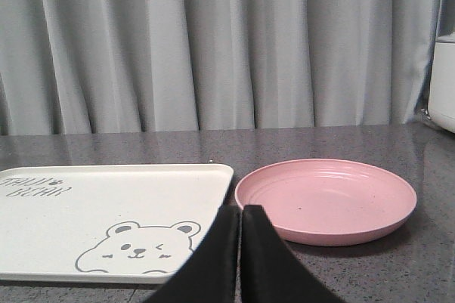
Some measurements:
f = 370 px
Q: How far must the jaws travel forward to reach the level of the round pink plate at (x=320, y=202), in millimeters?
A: 288 millimeters
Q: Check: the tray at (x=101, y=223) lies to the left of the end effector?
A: yes
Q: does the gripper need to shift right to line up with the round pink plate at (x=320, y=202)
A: yes
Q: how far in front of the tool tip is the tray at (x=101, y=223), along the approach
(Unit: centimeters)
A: 27.2 centimeters
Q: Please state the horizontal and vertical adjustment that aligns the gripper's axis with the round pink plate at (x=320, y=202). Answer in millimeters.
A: right by 98 millimeters / down by 160 millimeters
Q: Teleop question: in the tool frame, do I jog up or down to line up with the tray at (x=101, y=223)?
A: down
